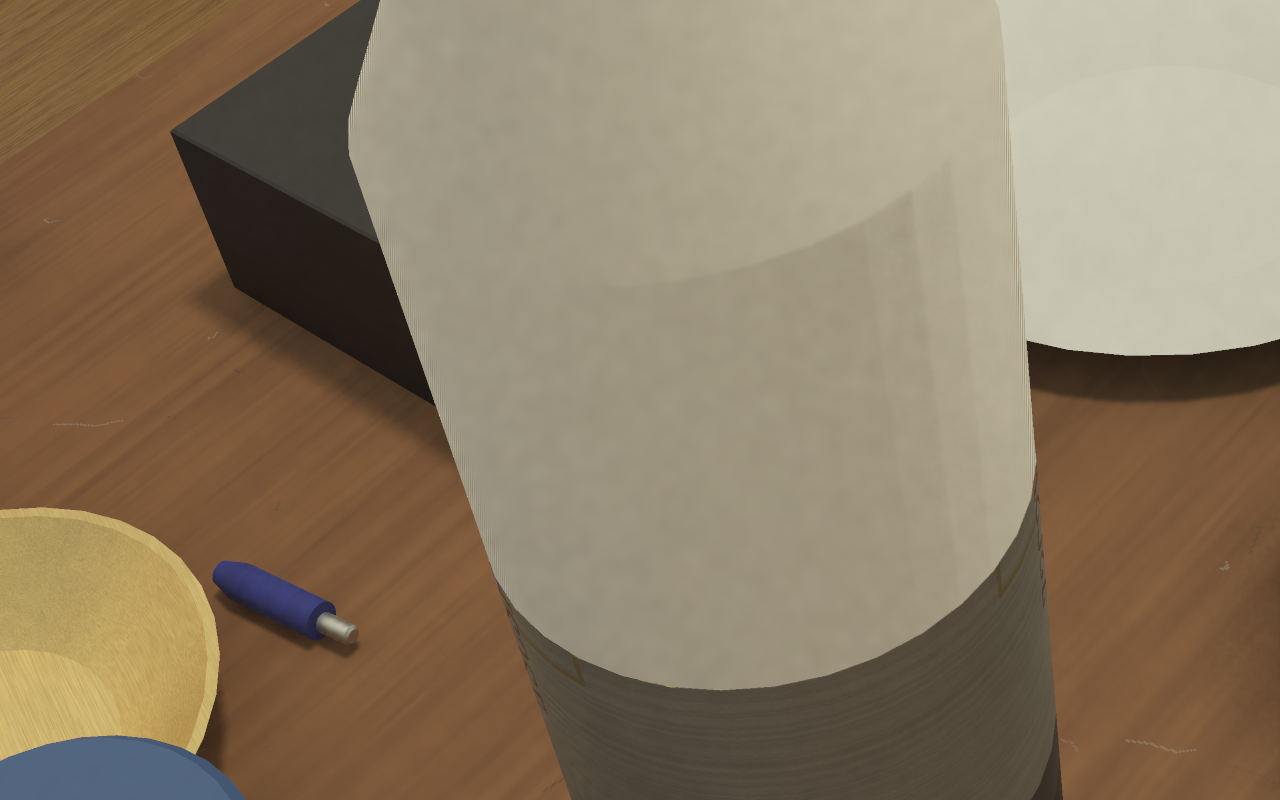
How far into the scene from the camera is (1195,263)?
57.4 cm

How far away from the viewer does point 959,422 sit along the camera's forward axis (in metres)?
0.29

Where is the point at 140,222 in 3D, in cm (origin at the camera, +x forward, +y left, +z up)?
(68.3, 16.0, 5.7)

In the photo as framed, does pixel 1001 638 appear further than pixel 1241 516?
No

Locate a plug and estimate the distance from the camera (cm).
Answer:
[282, 602], 53.7 cm

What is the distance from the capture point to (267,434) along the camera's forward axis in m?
0.60

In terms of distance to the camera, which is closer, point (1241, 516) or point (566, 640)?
point (566, 640)

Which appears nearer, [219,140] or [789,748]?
[789,748]

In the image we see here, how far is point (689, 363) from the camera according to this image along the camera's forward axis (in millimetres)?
261

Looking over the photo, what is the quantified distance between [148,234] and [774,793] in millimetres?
412

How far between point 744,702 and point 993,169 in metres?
0.09

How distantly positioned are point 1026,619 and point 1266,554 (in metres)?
0.19

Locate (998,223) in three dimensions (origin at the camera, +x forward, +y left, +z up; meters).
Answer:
(0.280, -0.047, 0.023)

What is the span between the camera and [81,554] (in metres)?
0.55

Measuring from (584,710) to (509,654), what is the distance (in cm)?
19.9

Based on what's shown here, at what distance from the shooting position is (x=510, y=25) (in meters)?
0.25

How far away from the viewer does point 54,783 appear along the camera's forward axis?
333 mm

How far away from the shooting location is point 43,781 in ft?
1.09
